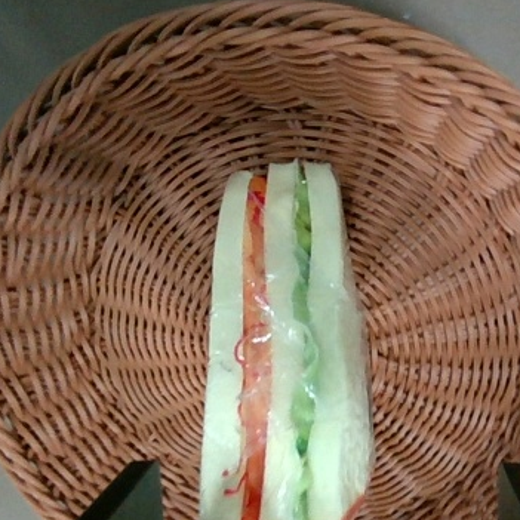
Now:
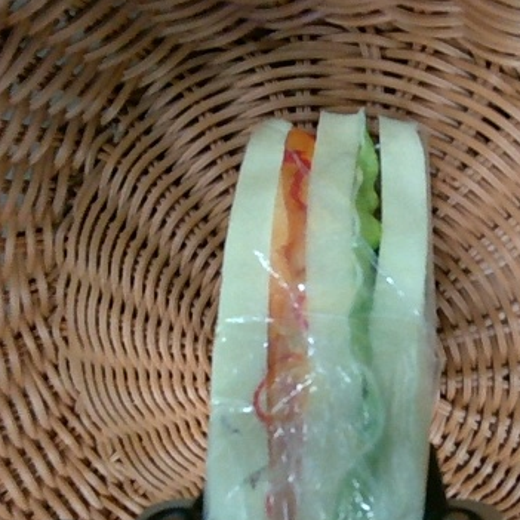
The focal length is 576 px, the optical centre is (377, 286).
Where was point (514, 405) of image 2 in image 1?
[430, 353]
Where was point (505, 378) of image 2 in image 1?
[420, 335]
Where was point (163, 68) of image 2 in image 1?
[155, 152]
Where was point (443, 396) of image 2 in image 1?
[380, 353]
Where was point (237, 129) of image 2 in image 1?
[211, 187]
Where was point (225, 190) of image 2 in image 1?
[208, 230]
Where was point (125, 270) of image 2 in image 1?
[144, 296]
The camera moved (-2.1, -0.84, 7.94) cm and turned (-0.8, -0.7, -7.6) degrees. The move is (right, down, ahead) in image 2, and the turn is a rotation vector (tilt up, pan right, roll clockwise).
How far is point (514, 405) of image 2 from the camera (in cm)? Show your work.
Same point in image 1: (430, 353)
Lens distortion: small
Corrected for the turn = (430, 353) rotated by (0.8, 0.7, 7.6) degrees = (428, 352)
Disparity in x = 428 - 514 = -86 px
Pixels from centre = 428 - 377 = 51 px
Depth = (focal length · move right - pixels from centre · move ahead) / disparity = (576 · (-2.1) - 51 · 7.94) / (-86) = (-1209.6 - 404.94) / (-86) = -1614.54 / (-86) = 18.8 cm
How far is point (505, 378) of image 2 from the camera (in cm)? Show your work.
Same point in image 1: (420, 335)
Lens distortion: small
Corrected for the turn = (420, 335) rotated by (0.8, 0.7, 7.6) degrees = (421, 333)
Disparity in x = 421 - 505 = -84 px
Pixels from centre = 421 - 377 = 44 px
Depth = (focal length · move right - pixels from centre · move ahead) / disparity = (576 · (-2.1) - 44 · 7.94) / (-84) = (-1209.6 - 349.36) / (-84) = -1558.96 / (-84) = 18.6 cm
